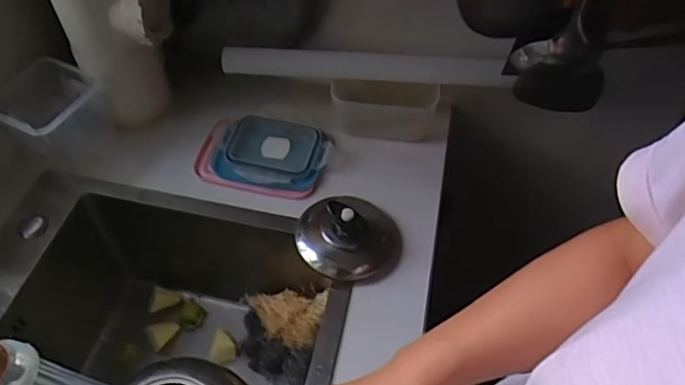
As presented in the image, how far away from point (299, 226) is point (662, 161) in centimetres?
44.8

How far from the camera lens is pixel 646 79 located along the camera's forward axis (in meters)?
0.673

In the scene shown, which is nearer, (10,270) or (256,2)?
(256,2)

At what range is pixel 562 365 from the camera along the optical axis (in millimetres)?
287

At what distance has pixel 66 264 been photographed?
92.1cm

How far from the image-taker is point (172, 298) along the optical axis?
0.830 meters

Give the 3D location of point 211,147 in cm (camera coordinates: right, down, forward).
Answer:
(-18.4, -6.4, 73.7)

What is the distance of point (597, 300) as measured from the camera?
40.0 centimetres

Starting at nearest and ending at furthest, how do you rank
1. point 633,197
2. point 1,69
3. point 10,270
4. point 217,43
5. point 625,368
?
point 625,368
point 633,197
point 1,69
point 217,43
point 10,270

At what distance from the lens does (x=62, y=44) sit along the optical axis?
0.697m

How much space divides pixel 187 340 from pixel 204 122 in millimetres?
335

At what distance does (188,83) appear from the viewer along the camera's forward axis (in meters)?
0.846

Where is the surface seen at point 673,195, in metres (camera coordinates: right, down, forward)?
(0.174, 0.001, 0.296)

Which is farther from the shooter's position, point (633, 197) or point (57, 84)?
point (57, 84)

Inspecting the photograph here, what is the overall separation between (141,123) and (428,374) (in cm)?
54.4

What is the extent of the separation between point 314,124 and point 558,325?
18.42 inches

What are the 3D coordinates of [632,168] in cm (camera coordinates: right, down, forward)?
(16.5, -1.5, 32.0)

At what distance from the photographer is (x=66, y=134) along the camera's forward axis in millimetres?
705

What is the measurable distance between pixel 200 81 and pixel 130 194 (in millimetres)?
237

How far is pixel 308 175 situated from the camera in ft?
2.373

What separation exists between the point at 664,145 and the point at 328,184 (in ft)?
1.478

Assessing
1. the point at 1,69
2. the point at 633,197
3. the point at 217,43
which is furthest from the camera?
the point at 217,43

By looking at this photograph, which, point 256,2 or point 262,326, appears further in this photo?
point 262,326
